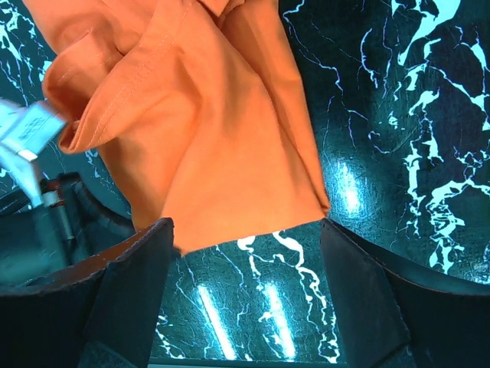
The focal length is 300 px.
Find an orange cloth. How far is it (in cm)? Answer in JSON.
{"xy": [184, 92], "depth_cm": 22.9}
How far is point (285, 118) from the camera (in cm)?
23.6
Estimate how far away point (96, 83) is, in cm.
23.7
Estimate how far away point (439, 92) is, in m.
0.213
